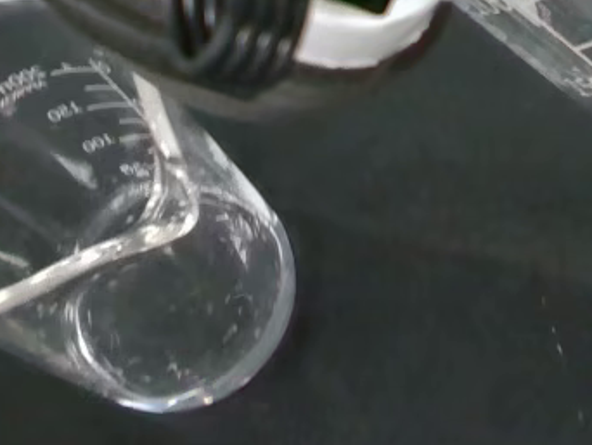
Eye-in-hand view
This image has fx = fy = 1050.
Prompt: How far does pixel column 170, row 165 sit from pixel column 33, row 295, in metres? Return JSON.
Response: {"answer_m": 0.032}

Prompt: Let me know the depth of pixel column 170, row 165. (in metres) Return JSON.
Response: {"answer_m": 0.193}

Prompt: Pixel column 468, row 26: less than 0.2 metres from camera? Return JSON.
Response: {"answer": false}

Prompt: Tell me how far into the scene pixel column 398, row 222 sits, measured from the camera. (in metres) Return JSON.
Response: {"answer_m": 0.280}

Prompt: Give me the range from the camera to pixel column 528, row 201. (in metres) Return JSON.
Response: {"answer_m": 0.272}

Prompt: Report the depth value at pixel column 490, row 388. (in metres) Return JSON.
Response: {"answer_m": 0.257}

